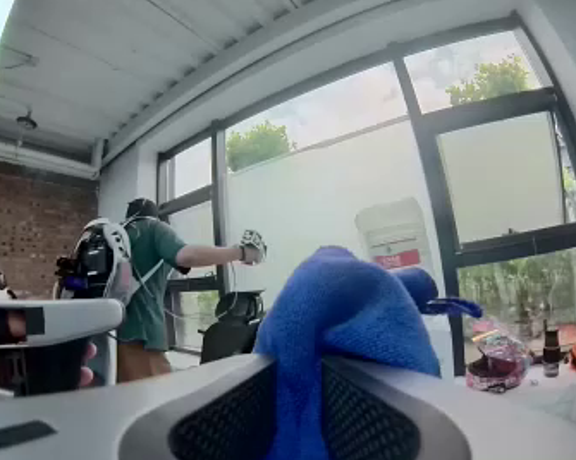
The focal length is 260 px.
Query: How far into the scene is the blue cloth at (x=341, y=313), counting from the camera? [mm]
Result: 100 mm
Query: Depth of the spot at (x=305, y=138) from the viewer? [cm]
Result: 193.9 cm
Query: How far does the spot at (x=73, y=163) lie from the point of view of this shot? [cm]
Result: 253.3 cm
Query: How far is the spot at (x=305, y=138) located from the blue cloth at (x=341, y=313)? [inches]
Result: 78.3 in
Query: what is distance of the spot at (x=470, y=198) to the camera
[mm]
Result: 1314 mm
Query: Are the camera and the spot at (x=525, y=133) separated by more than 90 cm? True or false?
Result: True
